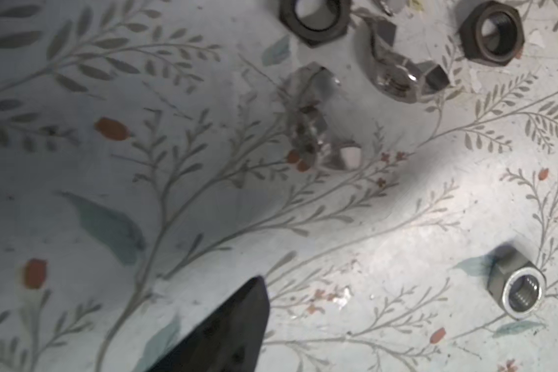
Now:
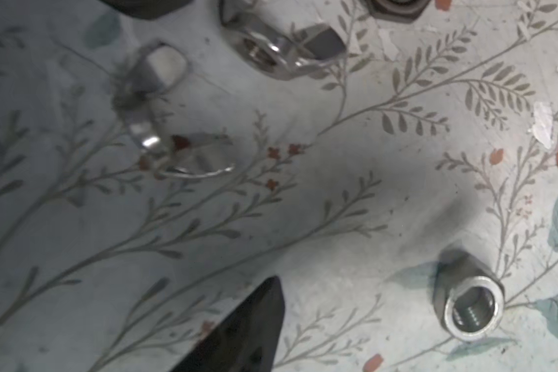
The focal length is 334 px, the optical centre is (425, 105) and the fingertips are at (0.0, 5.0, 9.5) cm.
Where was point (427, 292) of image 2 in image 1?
[483, 279]
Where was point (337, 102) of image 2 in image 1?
[434, 121]
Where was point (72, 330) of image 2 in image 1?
[219, 288]
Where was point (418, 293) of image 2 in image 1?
[477, 279]
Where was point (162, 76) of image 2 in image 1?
[322, 93]
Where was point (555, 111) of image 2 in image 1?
out of view
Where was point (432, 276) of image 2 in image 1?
[488, 266]
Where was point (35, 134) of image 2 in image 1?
[216, 128]
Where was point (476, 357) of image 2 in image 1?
[514, 336]
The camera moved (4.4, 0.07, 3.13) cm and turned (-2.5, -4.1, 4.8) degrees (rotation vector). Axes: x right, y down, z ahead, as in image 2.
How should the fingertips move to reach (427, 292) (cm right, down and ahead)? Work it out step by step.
In image 1: (483, 279)
Lens distortion: small
Without the rotation = (483, 279) rotated by (2.5, 4.1, -4.8) degrees = (520, 257)
Disparity in x = 520 - 427 = 93 px
Pixels from centre = 520 - 425 = 95 px
Depth = (focal length * move right - pixels from centre * move ahead) / disparity = (334 * 4.4 - 95 * 3.13) / 93 = (1469.6 - 297.35) / 93 = 1172.25 / 93 = 12.6 cm
Right of the camera: about 0.1 cm
Down from the camera: about 6.6 cm
Offset = (right, down, depth) - fingertips = (0.1, 6.6, 12.6) - (0.0, 5.0, 9.5) = (0.1, 1.6, 3.1) cm
Between the fingers? no
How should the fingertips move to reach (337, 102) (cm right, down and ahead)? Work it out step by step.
In image 1: (434, 121)
Lens distortion: small
Without the rotation = (434, 121) rotated by (2.5, 4.1, -4.8) degrees = (459, 105)
Disparity in x = 459 - 337 = 122 px
Pixels from centre = 459 - 425 = 34 px
Depth = (focal length * move right - pixels from centre * move ahead) / disparity = (334 * 4.4 - 34 * 3.13) / 122 = (1469.6 - 106.42) / 122 = 1363.18 / 122 = 11.2 cm
Right of the camera = (x - centre x) * depth / focal length = (337 - 425) * 11.2 / 334 = -3.0 cm
Down from the camera = (y - centre y) * depth / focal length = (102 - 105) * 11.2 / 334 = -0.1 cm
Offset = (right, down, depth) - fingertips = (-3.0, -0.1, 11.2) - (0.0, 5.0, 9.5) = (-3.0, -5.1, 1.7) cm
Between the fingers? no
